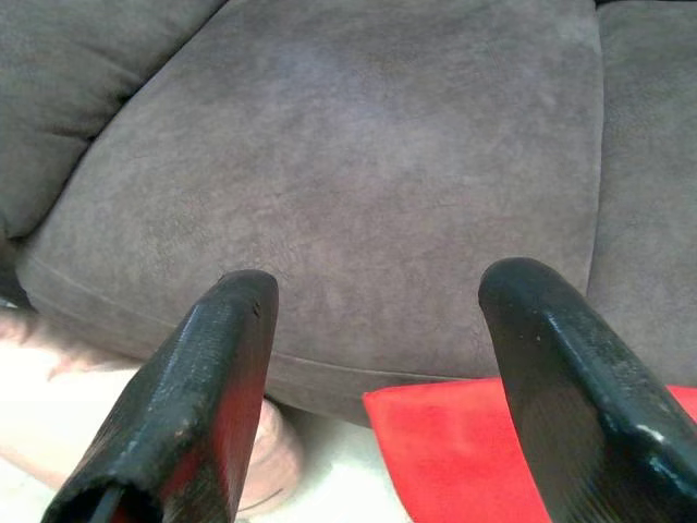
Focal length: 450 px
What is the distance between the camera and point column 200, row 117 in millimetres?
418 mm
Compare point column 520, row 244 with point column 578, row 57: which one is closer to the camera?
point column 520, row 244
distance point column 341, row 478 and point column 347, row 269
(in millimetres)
450 mm
